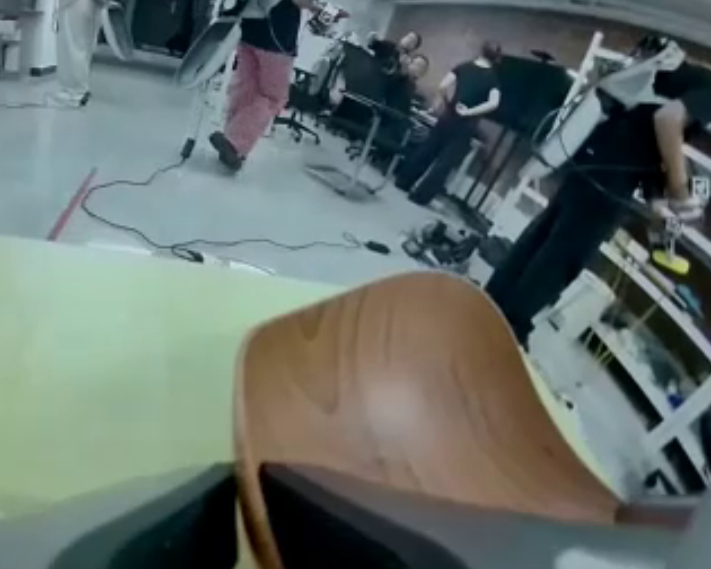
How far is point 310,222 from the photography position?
170.7 cm

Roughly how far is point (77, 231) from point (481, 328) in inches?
46.11

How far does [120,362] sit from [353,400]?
0.166 m

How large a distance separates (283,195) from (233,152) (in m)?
0.395

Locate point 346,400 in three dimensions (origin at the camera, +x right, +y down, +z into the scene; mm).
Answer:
(-3, 66, 192)

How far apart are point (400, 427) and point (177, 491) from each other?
15.9 centimetres

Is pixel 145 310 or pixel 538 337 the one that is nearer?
pixel 145 310

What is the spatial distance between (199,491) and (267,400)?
0.248ft

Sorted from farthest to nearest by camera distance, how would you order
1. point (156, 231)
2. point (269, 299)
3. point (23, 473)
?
point (156, 231), point (269, 299), point (23, 473)

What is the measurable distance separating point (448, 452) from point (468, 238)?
215.7 cm

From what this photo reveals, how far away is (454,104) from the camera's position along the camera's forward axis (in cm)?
302.1

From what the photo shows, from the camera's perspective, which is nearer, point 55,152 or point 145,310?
point 145,310

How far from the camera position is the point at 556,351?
6.441 ft

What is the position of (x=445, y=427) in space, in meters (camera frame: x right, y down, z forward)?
(0.061, 0.091, 0.218)

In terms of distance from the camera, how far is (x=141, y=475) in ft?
0.507

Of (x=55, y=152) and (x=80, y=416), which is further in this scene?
(x=55, y=152)

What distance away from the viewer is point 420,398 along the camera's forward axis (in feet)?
0.725

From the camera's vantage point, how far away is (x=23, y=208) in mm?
790

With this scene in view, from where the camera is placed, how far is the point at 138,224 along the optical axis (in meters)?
1.038

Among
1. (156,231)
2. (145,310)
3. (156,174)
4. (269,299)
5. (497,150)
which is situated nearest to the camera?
(145,310)

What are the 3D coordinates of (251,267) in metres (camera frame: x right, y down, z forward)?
(-0.359, -0.061, 1.154)

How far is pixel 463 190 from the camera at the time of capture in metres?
3.885

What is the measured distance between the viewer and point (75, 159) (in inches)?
47.44
